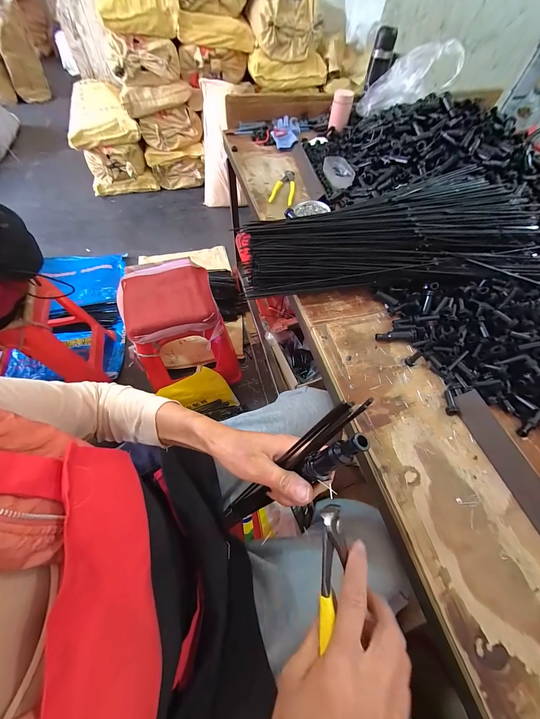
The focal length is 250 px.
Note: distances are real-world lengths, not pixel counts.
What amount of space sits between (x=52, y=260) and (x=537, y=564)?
2.12 meters

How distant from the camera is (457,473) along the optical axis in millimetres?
356

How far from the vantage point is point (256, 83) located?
155.2 centimetres

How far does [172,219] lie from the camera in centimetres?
178.7

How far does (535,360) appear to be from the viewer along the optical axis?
0.39 m

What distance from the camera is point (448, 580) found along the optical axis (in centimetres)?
29.4

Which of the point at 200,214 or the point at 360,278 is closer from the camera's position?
the point at 360,278

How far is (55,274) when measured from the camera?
1.44 meters

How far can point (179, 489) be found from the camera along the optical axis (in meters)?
0.41

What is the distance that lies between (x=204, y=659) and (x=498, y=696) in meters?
0.31

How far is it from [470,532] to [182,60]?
2.35m

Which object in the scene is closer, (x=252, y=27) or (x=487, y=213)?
(x=487, y=213)

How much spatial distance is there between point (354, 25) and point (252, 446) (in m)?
2.16

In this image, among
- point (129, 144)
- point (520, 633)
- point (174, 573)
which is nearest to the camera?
point (520, 633)

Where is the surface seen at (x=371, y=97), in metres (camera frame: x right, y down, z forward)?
(0.318, -0.823, 0.800)

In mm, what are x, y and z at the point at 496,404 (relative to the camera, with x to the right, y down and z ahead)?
(360, 72, 406)

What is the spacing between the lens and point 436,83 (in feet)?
2.35

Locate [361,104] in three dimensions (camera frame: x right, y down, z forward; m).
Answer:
(0.301, -0.834, 0.833)

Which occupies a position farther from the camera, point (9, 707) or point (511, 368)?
point (511, 368)

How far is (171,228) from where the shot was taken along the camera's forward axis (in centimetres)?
183.0

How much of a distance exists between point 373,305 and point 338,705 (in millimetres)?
505

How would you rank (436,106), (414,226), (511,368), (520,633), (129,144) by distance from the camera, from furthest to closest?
1. (129,144)
2. (436,106)
3. (414,226)
4. (511,368)
5. (520,633)

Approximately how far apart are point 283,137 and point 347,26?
1173mm
